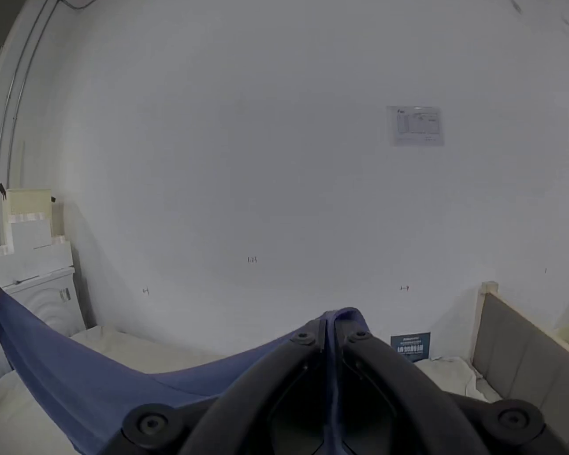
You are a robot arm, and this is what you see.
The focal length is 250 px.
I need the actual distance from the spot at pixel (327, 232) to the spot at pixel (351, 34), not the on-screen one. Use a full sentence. A string stretched from the spot at pixel (327, 232) to the spot at pixel (351, 34) would measure 85 cm.
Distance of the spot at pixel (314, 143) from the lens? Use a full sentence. The depth of the spot at pixel (314, 143) is 91 cm.
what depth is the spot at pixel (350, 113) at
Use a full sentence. Along the camera's viewing axis, the spot at pixel (350, 113) is 87 cm out.
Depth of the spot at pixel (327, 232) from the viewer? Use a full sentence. The depth of the spot at pixel (327, 232) is 93 cm.
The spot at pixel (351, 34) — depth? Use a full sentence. The depth at the spot at pixel (351, 34) is 83 cm.
